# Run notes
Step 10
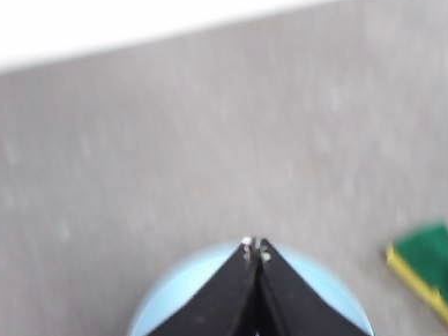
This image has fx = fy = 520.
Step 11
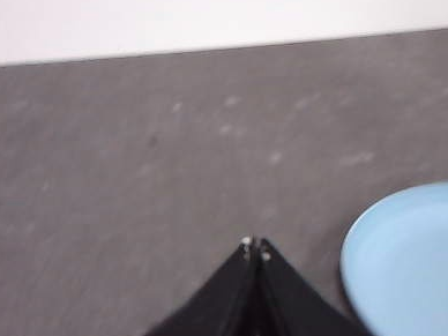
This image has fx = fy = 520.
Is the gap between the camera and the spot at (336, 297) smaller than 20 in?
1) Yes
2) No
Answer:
1
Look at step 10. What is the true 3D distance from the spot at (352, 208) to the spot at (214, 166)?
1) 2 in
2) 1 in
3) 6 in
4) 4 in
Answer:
3
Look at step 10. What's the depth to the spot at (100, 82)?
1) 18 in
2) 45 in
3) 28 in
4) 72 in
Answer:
3
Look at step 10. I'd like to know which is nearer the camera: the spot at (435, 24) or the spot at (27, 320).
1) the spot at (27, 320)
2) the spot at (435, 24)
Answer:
1
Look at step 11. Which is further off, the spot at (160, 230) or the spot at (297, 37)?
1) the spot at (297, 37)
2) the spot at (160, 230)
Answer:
1
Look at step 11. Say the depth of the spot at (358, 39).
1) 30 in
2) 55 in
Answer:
1
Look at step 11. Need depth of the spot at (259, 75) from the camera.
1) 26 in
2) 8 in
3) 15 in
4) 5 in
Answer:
1
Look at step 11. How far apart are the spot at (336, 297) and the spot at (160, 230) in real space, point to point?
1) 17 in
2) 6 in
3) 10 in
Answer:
2
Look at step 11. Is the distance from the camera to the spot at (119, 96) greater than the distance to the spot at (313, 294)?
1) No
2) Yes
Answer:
2
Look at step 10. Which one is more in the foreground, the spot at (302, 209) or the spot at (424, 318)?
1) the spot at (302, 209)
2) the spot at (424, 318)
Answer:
2
